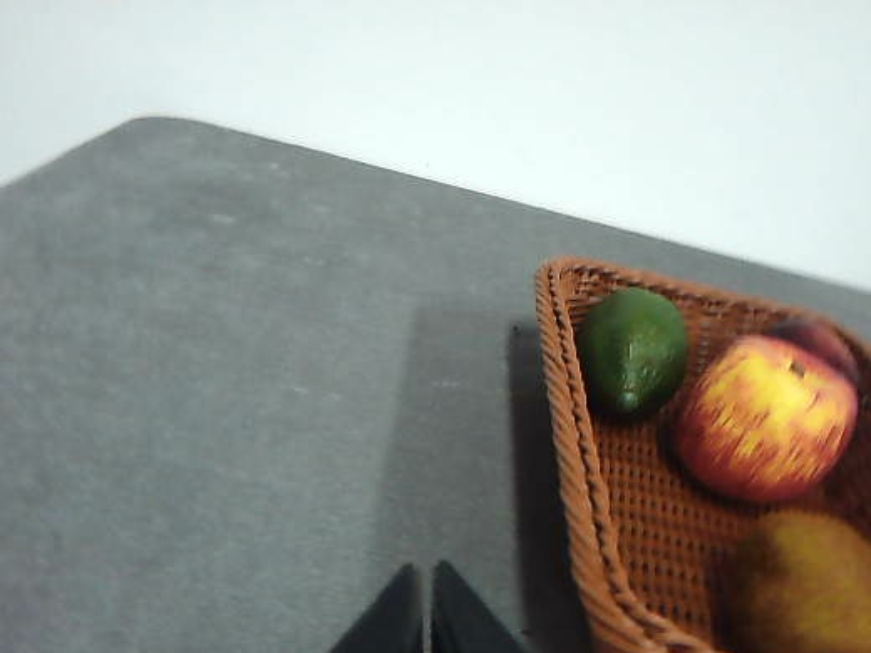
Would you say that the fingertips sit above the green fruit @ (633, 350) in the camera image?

no

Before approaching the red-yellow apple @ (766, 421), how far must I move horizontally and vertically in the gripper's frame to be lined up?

0.140 metres to the right, 0.048 metres down

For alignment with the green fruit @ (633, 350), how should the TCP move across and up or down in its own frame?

0.097 metres to the right, 0.033 metres down

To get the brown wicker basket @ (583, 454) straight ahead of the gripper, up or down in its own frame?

down

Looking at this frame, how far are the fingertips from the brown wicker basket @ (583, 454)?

0.163 metres

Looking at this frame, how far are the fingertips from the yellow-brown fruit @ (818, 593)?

0.181 metres

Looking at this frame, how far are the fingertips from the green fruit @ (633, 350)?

0.266 metres

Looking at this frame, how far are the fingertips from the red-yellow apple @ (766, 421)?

0.241 metres

